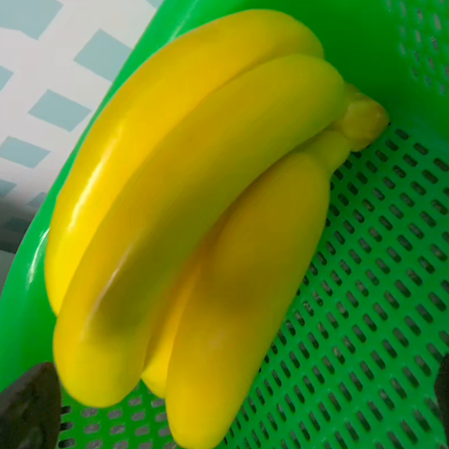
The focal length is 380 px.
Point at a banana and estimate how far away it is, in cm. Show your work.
Position in the image: (237, 42)
Edge pixels: (47, 241), (280, 13)
Span in pixels = √((280 − 47)² + (241 − 13)²) = 326 px
True span ≈ 11.4 cm
Distance from the camera = focal length × true span / span in pixels = 380 × 11.4 / 326 = 13.3 cm
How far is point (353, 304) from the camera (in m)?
0.17
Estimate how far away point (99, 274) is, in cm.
11.3
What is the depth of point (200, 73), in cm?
12.0
